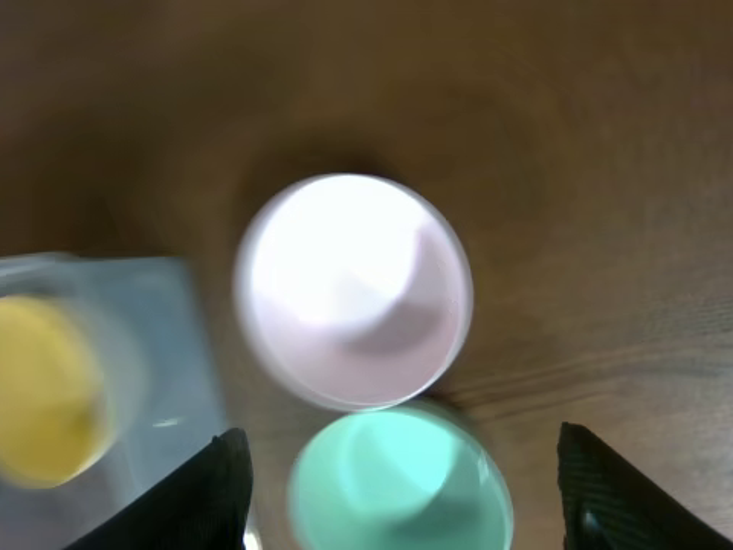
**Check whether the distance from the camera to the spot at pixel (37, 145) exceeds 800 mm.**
no

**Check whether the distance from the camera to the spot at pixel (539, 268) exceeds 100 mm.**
yes

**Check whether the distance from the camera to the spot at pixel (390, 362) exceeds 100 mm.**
yes

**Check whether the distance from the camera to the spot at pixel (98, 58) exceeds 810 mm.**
no

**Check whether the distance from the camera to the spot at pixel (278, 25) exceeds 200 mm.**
yes

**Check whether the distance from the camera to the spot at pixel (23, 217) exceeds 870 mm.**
no

